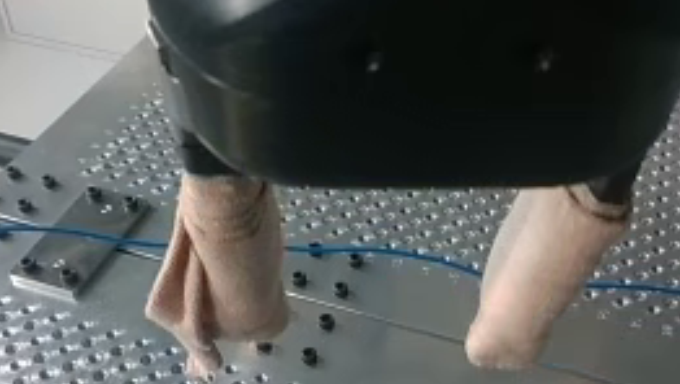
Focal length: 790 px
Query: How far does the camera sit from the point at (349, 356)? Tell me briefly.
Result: Around 47.6cm.
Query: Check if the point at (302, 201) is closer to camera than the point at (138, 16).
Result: yes
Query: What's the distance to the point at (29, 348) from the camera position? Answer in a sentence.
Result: The point at (29, 348) sits about 47.6cm away.
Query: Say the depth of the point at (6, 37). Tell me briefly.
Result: 207.4cm from the camera.
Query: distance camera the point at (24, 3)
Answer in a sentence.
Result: I'd say 199.7cm.
